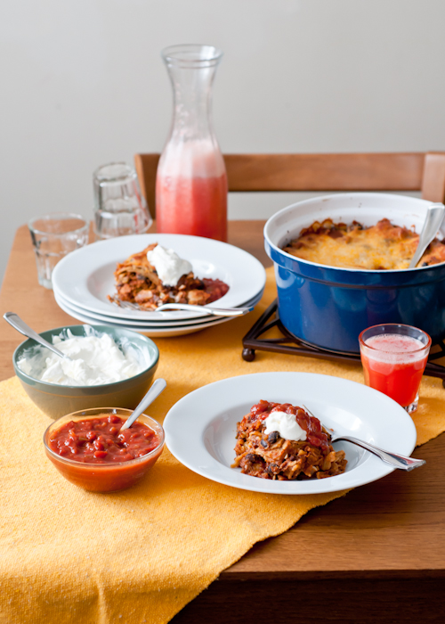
What depth would a depth sensor at the camera report for the glass bowl of salsa? Measure in m.
0.873 m

which is deeper the white plate with food at (x=321, y=396) or pixel (x=63, y=245)
Pixel (x=63, y=245)

Q: distance between the white plate with food at (x=321, y=396) and the silver fork at (x=186, y=307)? Measure in m.
0.219 m

How far back from the lens is the silver fork at (x=186, y=307)? Measure in m.
1.106 m

Pixel (x=300, y=528) nearer to the lens than pixel (x=361, y=214)?
Yep

Is the drinking glass at (x=395, y=361) nearer than 2 m to the camera or not?
Yep

